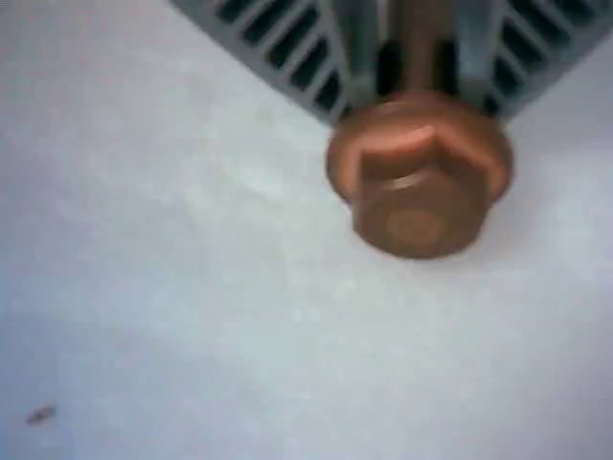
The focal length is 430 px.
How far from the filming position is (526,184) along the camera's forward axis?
0.416 ft

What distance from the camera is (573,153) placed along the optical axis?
0.402 ft

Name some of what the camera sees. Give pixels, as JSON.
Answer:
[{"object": "copper bolt", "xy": [419, 176]}]
